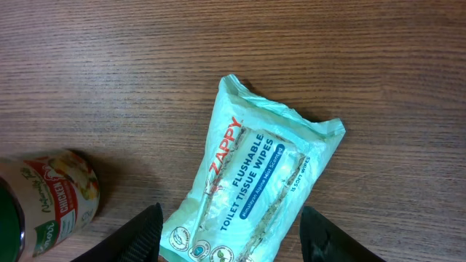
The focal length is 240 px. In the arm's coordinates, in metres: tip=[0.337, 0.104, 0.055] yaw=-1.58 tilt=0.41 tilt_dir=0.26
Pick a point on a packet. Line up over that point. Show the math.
Packet: at (271, 149)
Going straight down, the gripper lands at: (238, 189)
Error right in the picture ≈ 0.018 m
Error up in the picture ≈ 0.023 m
Picture right, in the arm's axes = (cos(yaw), sin(yaw)) = (cos(-1.58), sin(-1.58)) = (-0.009, -1.000)
Picture up, in the arm's axes = (-sin(yaw), cos(yaw)) = (1.000, -0.009)
Move = error right × picture right + error up × picture up = 0.018 × (-0.009, -1.000) + 0.023 × (1.000, -0.009) = (0.023, -0.018) m
New position = tip + move = (0.337, 0.104) + (0.023, -0.018) = (0.360, 0.086) m
Distance to move = √(0.023² + (-0.018)²) = 0.029 m
Lined up already (within 0.02 m)? 0.029 ≥ 0.02, so no
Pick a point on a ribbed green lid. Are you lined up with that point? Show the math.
Ribbed green lid: at (12, 221)
Going straight down, the gripper lands at: (238, 189)
Error right in the picture ≈ -0.106 m
Error up in the picture ≈ -0.011 m
Picture right, in the arm's axes = (cos(yaw), sin(yaw)) = (cos(-1.58), sin(-1.58)) = (-0.009, -1.000)
Picture up, in the arm's axes = (-sin(yaw), cos(yaw)) = (1.000, -0.009)
Move = error right × picture right + error up × picture up = -0.106 × (-0.009, -1.000) + (-0.011) × (1.000, -0.009) = (-0.010, 0.106) m
New position = tip + move = (0.337, 0.104) + (-0.010, 0.106) = (0.327, 0.210) m
Distance to move = √((-0.010)² + 0.106²) = 0.106 m
Lined up (within 0.02 m)? 0.106 ≥ 0.02, so no
